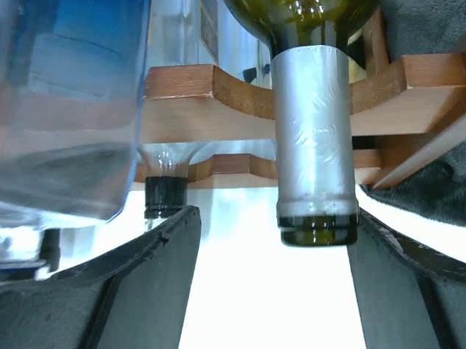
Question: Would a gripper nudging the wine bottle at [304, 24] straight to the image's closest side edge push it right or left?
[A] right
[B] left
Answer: A

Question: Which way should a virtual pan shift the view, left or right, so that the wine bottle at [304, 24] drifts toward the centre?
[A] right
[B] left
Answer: A

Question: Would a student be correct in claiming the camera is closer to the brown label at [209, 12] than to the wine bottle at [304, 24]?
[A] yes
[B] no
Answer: B

